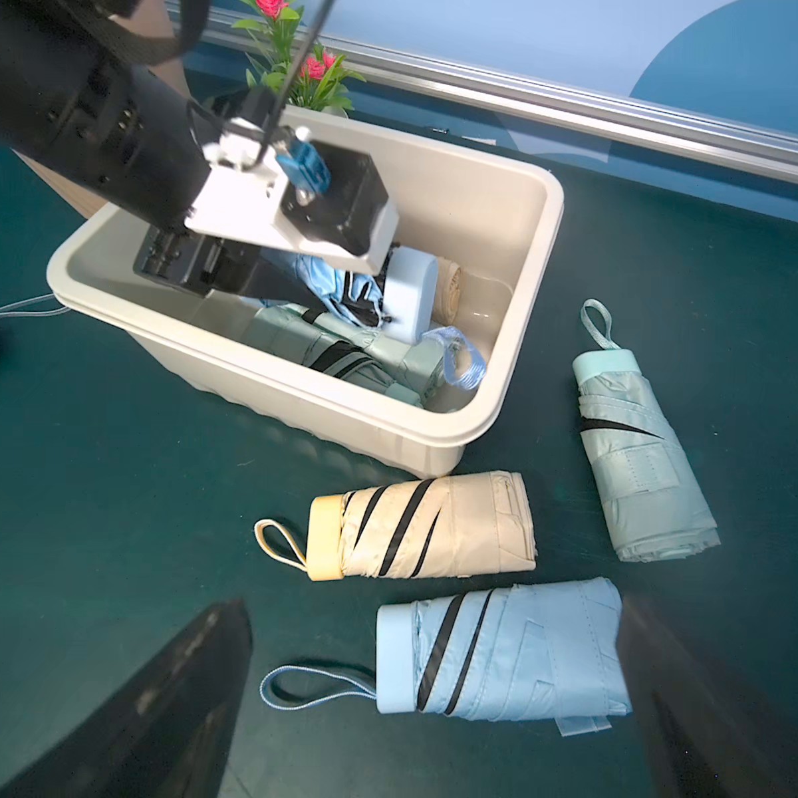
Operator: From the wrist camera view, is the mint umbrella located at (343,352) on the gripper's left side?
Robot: Yes
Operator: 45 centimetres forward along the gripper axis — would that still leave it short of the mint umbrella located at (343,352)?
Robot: No
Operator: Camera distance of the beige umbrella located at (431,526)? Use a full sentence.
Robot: In camera coordinates, the beige umbrella located at (431,526) has a depth of 31.2 centimetres.
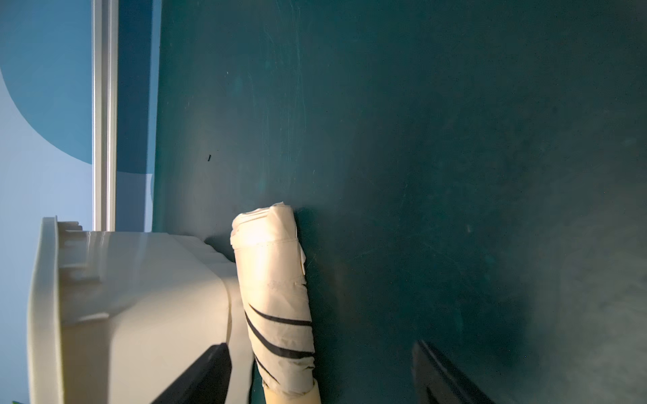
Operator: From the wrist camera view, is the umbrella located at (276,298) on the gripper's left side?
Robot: Yes
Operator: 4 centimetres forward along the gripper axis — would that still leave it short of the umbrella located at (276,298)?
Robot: Yes
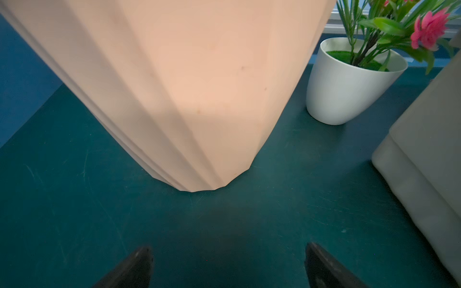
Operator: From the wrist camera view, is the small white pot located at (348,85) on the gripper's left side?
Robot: No
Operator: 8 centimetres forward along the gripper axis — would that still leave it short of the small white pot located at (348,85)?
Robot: Yes
